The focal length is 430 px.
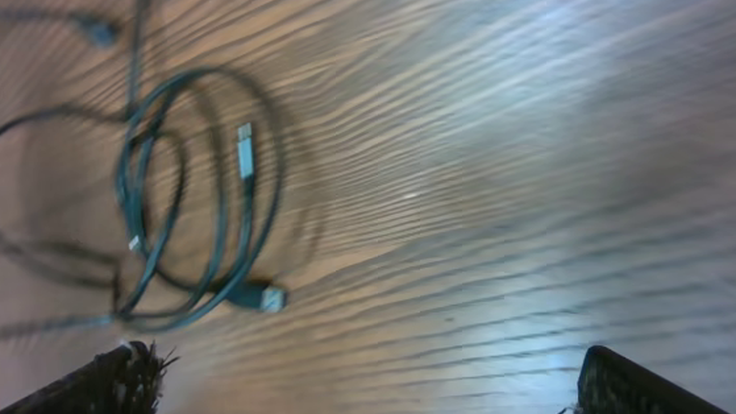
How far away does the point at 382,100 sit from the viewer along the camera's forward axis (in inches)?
7.66

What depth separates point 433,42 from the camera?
0.178 metres

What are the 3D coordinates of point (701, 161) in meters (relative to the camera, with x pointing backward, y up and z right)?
(-0.147, 0.016, 0.117)

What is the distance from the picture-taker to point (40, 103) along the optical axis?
313 mm

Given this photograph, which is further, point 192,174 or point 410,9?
point 192,174

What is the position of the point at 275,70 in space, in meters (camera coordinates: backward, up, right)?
(-0.216, 0.069, -0.046)

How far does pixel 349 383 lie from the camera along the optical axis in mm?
252

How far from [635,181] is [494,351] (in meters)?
0.100

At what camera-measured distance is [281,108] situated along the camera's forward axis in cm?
22.0

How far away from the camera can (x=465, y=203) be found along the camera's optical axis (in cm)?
19.0

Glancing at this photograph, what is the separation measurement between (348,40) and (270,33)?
44 millimetres

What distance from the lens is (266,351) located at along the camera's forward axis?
0.277 m

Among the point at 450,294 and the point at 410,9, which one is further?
the point at 450,294

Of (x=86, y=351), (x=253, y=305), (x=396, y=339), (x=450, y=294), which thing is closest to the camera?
(x=450, y=294)

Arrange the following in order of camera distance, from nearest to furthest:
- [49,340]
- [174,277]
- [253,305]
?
[253,305] → [174,277] → [49,340]

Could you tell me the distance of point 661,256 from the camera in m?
0.161

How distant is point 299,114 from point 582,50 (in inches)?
5.09

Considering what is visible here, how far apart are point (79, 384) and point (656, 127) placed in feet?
0.594

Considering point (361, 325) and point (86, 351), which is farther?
point (86, 351)

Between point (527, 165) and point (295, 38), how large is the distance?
4.84 inches

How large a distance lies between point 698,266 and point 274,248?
0.201 metres

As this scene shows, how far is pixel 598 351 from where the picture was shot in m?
0.089

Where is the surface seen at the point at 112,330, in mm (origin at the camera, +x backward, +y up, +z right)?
(-355, -102, -213)
